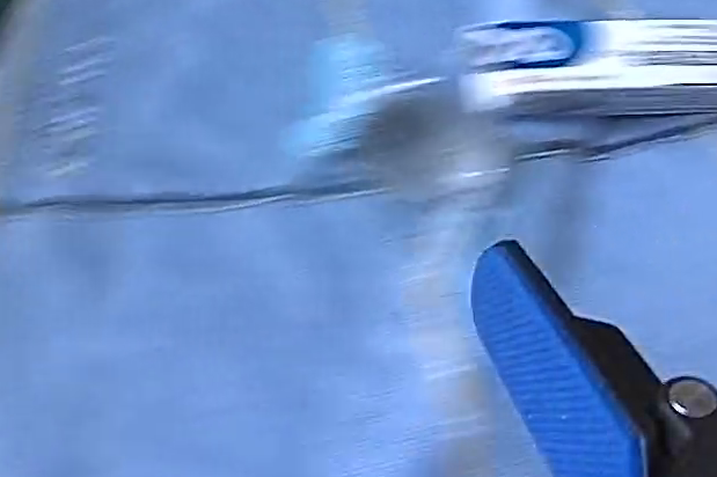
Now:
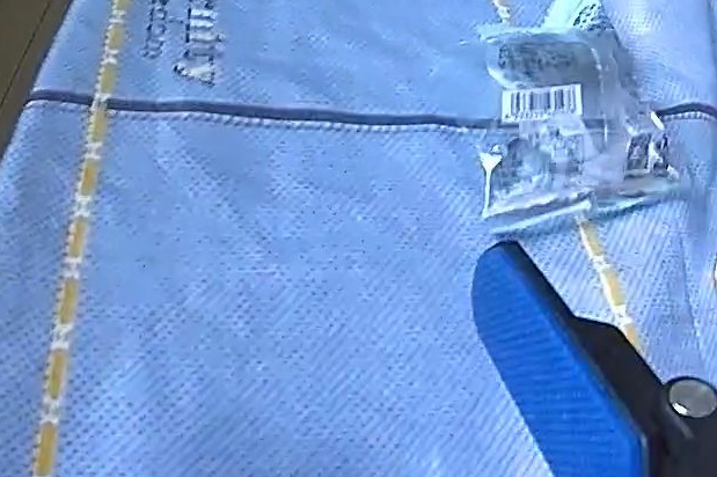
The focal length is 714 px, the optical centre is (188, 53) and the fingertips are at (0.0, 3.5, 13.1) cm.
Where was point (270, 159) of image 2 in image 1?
[129, 243]
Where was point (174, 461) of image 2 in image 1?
out of view
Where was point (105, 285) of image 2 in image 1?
out of view
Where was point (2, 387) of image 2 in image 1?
out of view
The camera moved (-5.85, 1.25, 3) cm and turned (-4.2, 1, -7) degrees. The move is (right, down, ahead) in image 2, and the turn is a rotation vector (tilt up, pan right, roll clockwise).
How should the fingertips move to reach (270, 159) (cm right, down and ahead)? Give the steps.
Match in image 1: (129, 243)
Lens distortion: small
With the camera's turn undone = (129, 243) rotated by (4.2, -1, 7) degrees = (98, 179)
Disparity in x = 98 - 270 = -172 px
Pixels from centre = 98 - 188 = -90 px
Depth = (focal length × move right - pixels from centre × move ahead) / disparity = (714 × (-5.85) - (-90) × 3) / (-172) = (-4176.9 - (-270)) / (-172) = -3906.9 / (-172) = 22.7 cm
Right of the camera = (x - centre x) × depth / focal length = (270 - 188) × 22.7 / 714 = 2.6 cm
Down from the camera = (y - centre y) × depth / focal length = (159 - 53) × 22.7 / 714 = 3.4 cm
Offset = (right, down, depth) - fingertips = (2.6, 3.4, 22.7) - (0.0, 3.5, 13.1) = (2.6, -0.1, 9.6) cm
Between the fingers? no
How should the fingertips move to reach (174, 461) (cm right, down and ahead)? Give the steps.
Match in image 1: out of view, so can't triangulate
Depth ≈ 15.0 cm
Right of the camera ≈ -0.3 cm
Down from the camera ≈ 9.7 cm
Offset = (right, down, depth) - fingertips = (-0.3, 9.7, 15.0) - (0.0, 3.5, 13.1) = (-0.3, 6.2, 1.9) cm
Between the fingers? no
